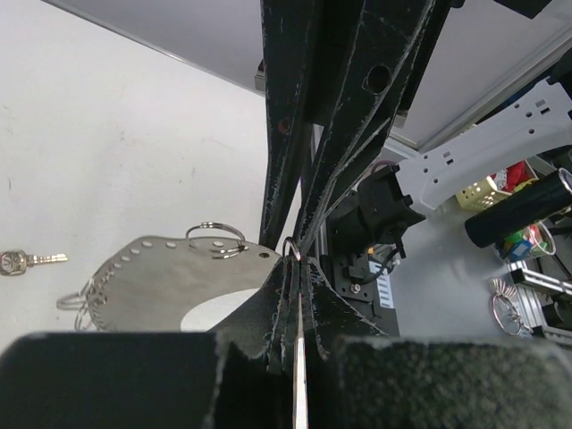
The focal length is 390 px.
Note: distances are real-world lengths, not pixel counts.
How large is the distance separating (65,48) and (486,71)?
66.9 cm

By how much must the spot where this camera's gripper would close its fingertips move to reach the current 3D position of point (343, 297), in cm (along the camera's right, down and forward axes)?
(7.5, 9.5, 38.7)

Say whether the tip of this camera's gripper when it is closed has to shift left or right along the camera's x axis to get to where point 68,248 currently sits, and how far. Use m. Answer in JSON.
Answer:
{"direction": "left", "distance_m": 0.221}

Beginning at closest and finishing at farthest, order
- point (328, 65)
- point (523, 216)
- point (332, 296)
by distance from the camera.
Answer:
point (332, 296), point (328, 65), point (523, 216)

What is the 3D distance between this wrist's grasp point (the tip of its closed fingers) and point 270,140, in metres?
0.050

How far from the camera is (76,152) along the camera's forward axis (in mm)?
448

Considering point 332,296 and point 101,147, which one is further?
point 101,147

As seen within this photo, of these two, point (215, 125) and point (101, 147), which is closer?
point (101, 147)

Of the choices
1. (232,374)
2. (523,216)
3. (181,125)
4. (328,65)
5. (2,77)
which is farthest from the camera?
(523,216)

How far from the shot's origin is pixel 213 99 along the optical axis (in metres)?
0.606

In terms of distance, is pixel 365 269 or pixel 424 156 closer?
pixel 424 156

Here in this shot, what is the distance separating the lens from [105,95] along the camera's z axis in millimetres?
506

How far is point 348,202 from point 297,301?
1.759 feet

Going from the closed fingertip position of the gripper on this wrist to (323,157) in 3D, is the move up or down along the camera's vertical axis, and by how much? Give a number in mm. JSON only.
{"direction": "up", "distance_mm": 41}

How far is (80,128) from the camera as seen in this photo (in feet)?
1.525

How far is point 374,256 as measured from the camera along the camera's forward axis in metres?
0.608

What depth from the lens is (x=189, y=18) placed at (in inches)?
22.85

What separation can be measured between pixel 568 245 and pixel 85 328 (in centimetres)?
381.0

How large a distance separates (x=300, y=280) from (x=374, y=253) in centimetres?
51.5

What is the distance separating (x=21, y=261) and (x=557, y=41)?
80.4cm

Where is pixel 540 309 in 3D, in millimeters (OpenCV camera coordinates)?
(549, 205, 803)

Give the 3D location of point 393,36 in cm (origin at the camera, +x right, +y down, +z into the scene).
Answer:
(3.6, -5.9, 12.7)

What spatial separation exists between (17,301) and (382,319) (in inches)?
17.22

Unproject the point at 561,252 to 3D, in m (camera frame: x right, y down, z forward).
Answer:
(2.250, 0.310, 3.028)

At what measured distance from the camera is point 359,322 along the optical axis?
8.3cm

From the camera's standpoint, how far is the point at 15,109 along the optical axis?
0.436 metres

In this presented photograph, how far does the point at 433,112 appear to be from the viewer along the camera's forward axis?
770mm
